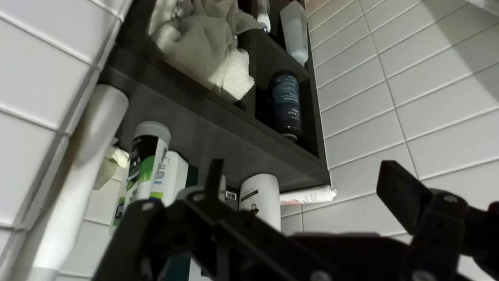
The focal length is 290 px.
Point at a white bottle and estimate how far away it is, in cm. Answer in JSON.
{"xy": [293, 16], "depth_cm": 81.5}
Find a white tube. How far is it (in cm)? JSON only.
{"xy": [321, 193], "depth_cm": 53.3}
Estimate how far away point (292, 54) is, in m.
0.74
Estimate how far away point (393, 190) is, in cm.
14.4
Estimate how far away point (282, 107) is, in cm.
63.5
